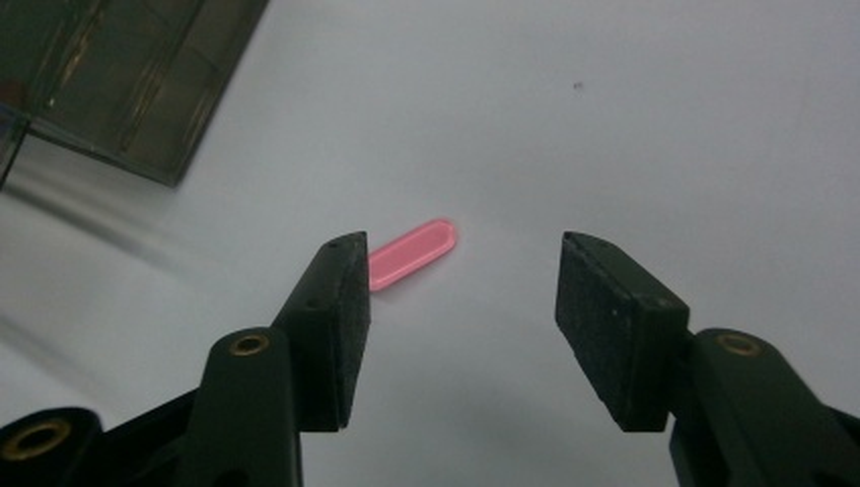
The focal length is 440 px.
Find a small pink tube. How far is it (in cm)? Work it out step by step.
Location: (428, 242)
Edge pixels: (401, 238), (418, 268)
Apparent size = sqrt((418 - 401)^2 + (268 - 238)^2) = 34 px
Real size ≈ 1.5 cm
Distance = focal length * real size / apparent size = 440 * 1.5 / 34 = 19.4 cm
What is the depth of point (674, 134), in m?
0.176
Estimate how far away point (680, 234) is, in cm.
16.7
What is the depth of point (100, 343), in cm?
21.8
